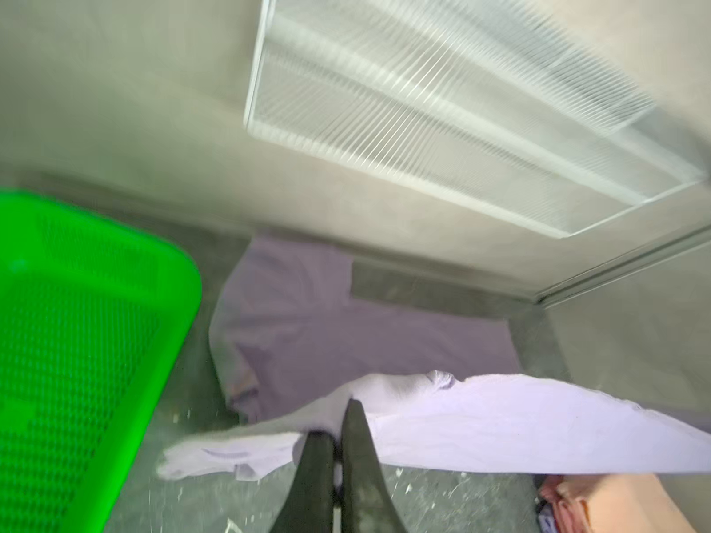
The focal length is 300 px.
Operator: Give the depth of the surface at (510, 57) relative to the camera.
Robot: about 31.3 cm
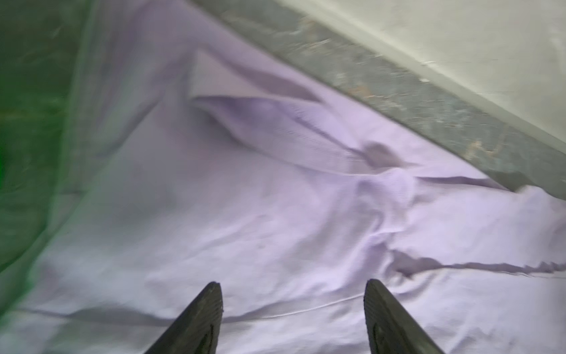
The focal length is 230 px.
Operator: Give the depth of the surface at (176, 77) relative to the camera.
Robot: about 14.8 cm
